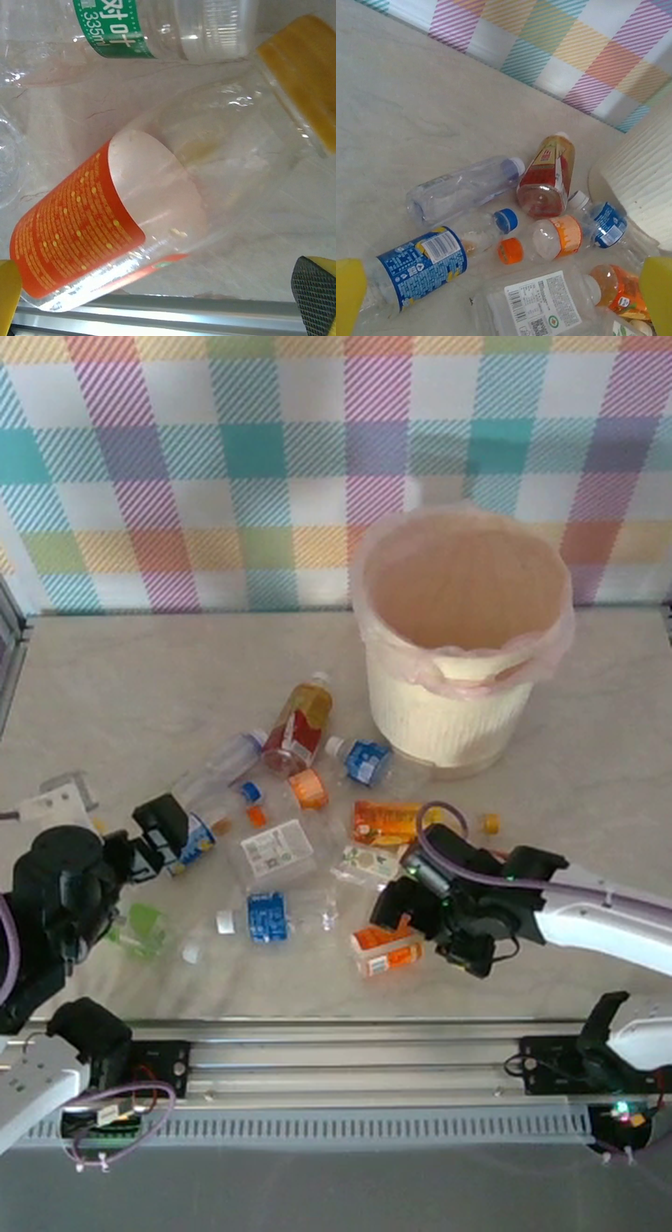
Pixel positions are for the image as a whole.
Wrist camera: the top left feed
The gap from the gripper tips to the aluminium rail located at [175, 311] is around 0.117 metres.
